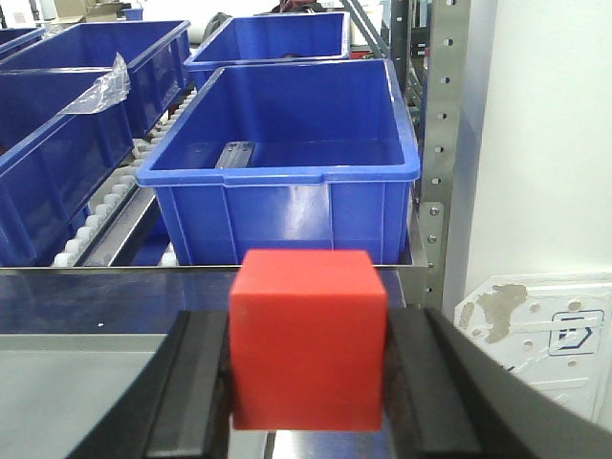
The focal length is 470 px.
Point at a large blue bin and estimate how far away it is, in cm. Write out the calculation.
Position in the image: (326, 181)
Opposite edges: (144, 163), (419, 161)
Size in pixels = sqrt((419 - 144)^2 + (163 - 161)^2) = 275 px
Actual size ≈ 34.4 cm
Depth = focal length * actual size / size in pixels = 470 * 34.4 / 275 = 58.8 cm
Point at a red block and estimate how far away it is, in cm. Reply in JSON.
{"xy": [309, 308], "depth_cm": 9.6}
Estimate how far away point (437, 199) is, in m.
0.73
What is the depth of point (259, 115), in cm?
97.6
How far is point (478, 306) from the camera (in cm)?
88.1
